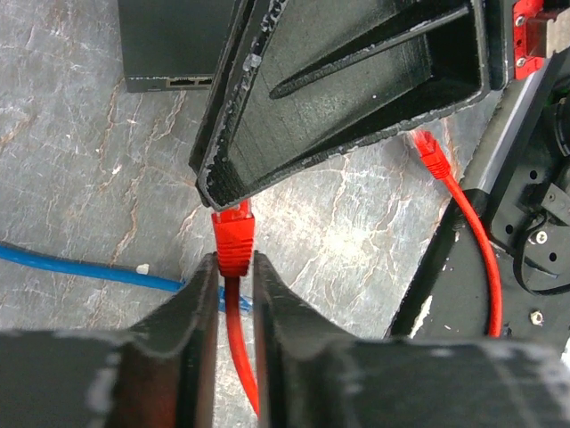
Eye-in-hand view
i need the depth for the red plug at (234, 220)
(in centimeters) Return JSON.
Answer:
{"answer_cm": 12.2}
